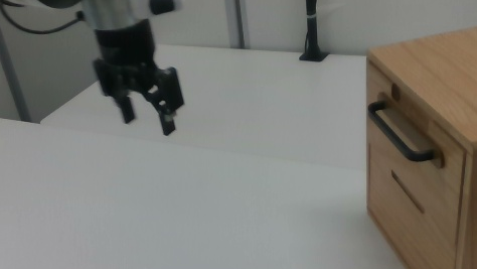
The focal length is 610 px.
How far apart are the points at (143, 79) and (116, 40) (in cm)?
6.9
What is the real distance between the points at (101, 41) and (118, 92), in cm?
9.5
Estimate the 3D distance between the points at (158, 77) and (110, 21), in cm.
9.5
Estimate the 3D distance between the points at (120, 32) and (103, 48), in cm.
3.5
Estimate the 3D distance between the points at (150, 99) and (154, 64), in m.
0.047
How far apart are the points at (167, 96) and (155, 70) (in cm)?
4.0
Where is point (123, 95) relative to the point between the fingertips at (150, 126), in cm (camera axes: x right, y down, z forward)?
-4.0, -4.6, -0.6
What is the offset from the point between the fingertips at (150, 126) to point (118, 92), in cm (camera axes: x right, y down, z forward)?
-4.2, -4.6, -3.3
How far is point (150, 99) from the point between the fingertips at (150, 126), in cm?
7.6
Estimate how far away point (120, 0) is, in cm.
75.4
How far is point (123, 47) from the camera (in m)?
0.796
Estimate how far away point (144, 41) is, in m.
0.805
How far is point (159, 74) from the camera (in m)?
0.820
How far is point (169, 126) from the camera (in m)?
0.872
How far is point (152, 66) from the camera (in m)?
0.832
